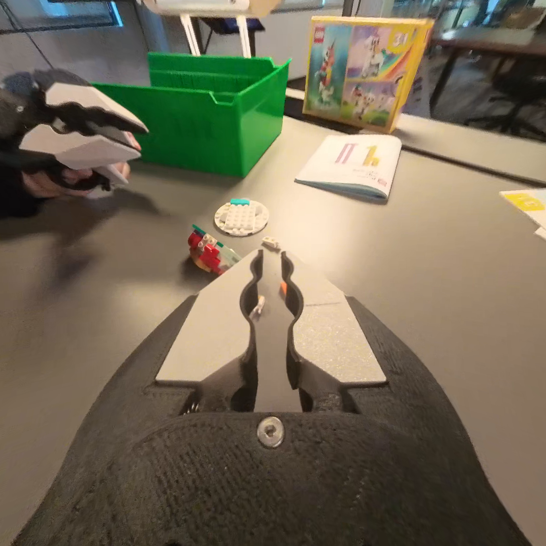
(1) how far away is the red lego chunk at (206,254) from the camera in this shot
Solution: Looks like 0.199 meters.
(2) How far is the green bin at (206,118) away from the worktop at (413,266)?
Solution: Looks like 0.284 meters.
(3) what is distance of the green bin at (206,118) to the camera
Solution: Maybe 0.274 meters.
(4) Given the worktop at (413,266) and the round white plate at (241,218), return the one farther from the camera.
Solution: The round white plate is more distant.
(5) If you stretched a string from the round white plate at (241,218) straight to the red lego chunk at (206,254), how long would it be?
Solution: It comes to 0.082 meters.
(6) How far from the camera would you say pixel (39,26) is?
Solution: That's 1.721 meters.
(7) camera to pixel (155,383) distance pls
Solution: Looks like 0.064 meters.
